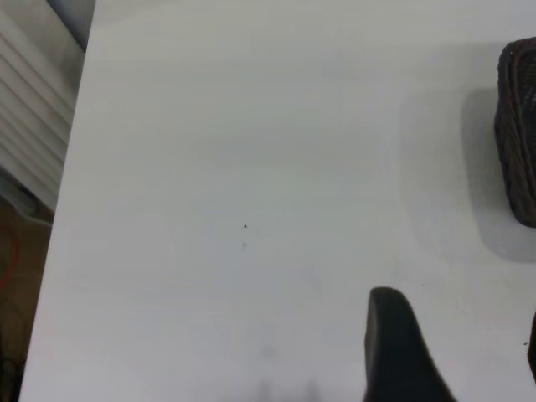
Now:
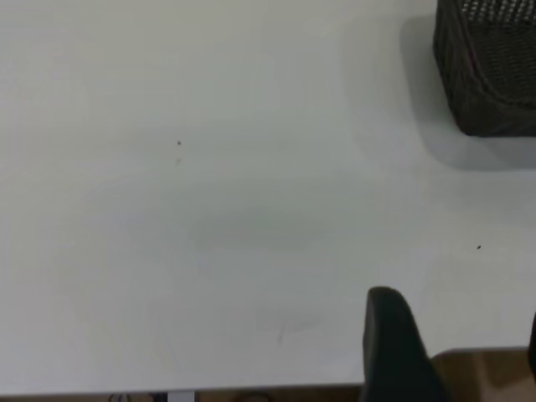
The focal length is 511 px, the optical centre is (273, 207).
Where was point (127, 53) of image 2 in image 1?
[199, 131]
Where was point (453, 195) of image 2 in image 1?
[503, 288]
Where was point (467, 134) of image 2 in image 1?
[523, 224]
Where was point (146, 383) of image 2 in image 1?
out of view
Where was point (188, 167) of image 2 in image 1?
[251, 249]
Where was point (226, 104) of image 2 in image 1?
[288, 185]
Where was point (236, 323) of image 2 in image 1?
out of view
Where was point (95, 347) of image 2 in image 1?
out of view
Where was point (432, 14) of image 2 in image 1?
[497, 87]
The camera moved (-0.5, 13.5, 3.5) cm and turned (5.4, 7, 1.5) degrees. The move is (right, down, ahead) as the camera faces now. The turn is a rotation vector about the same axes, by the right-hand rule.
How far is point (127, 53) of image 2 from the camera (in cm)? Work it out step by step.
In image 1: (199, 131)
Lens distortion: small
Without the rotation = (199, 131) rotated by (-5.4, -7, -1.5) degrees = (133, 181)
Disparity in y = 181 - 53 = 128 px
Pixels from centre = 181 - 207 = -26 px
Depth = (focal length * move down - pixels from centre * move ahead) / disparity = (511 * 13.5 - (-26) * 3.5) / 128 = (6898.5 - (-91)) / 128 = 6989.5 / 128 = 54.6 cm
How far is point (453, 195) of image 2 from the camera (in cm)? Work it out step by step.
In image 1: (503, 288)
Lens distortion: small
Without the rotation = (503, 288) rotated by (-5.4, -7, -1.5) degrees = (437, 328)
Disparity in y = 328 - 195 = 133 px
Pixels from centre = 328 - 207 = 121 px
Depth = (focal length * move down - pixels from centre * move ahead) / disparity = (511 * 13.5 - 121 * 3.5) / 133 = (6898.5 - 423.5) / 133 = 6475 / 133 = 48.7 cm
